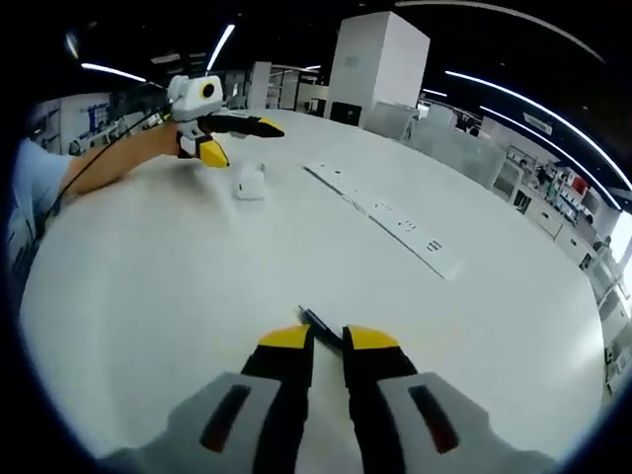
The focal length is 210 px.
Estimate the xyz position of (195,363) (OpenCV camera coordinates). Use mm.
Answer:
(-81, 77, 90)

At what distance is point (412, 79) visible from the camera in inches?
94.75

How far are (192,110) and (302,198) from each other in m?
0.21

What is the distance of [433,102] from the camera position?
4017 millimetres

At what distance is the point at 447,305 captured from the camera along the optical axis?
15.7 centimetres

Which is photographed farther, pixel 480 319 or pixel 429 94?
pixel 429 94

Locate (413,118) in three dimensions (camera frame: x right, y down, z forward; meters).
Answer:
(0.818, -1.129, 1.639)

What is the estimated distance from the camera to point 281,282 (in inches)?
6.12

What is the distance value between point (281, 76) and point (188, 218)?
6.74 metres

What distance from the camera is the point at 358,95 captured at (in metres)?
2.48

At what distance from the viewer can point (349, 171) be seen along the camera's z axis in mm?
371

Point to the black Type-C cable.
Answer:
[314, 321]

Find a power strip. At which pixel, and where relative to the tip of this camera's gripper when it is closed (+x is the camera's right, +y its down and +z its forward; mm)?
(385, 211), offset (66, -89, 141)

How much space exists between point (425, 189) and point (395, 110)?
5.927ft

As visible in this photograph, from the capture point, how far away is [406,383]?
55 millimetres

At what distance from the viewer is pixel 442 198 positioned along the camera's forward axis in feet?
1.18

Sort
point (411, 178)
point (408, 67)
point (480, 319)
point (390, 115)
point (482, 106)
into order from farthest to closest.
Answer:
point (482, 106), point (408, 67), point (390, 115), point (411, 178), point (480, 319)

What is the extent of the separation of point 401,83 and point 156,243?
348.0 cm

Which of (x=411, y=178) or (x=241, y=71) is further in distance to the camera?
(x=241, y=71)
